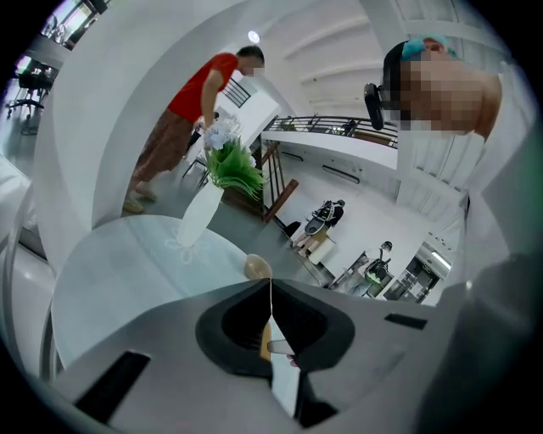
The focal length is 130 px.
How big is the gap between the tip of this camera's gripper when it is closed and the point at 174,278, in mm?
285

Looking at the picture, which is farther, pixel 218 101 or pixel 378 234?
pixel 218 101

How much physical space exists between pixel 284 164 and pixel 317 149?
1942 millimetres

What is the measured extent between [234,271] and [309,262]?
9.607 ft

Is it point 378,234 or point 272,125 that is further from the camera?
point 272,125

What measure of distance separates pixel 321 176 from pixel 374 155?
1859 millimetres

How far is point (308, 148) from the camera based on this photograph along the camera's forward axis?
3.333 meters

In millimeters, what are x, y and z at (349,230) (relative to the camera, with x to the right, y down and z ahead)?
(1891, 355, 2833)

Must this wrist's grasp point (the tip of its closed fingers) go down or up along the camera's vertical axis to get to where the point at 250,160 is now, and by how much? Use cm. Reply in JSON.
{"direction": "up", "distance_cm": 21.1}

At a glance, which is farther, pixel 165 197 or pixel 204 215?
pixel 165 197

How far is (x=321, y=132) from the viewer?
121.61 inches

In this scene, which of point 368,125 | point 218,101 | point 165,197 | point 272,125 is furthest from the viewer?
point 272,125

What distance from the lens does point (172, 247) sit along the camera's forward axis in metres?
0.310

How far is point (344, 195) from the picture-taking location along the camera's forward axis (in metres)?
3.125

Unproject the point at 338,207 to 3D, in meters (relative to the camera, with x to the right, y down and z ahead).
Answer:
(1.409, -0.192, 2.491)

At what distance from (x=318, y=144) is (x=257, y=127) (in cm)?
169.3

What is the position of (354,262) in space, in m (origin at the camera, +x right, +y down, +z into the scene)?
(1.897, 1.055, 2.549)

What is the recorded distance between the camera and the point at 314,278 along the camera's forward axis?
8.529 feet

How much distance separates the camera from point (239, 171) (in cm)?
28.3

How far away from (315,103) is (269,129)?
2.313 meters

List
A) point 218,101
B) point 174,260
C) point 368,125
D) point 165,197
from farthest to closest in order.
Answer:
point 218,101
point 368,125
point 165,197
point 174,260

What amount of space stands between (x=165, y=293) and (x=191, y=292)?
2.41 inches

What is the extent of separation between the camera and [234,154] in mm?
251

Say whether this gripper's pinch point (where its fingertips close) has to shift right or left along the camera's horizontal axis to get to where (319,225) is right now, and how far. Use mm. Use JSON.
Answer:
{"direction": "right", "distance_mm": 970}

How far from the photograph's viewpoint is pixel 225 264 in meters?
0.411

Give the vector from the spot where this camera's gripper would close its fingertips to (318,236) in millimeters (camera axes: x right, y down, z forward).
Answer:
(1031, 399, 2597)

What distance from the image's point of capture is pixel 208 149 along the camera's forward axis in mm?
263
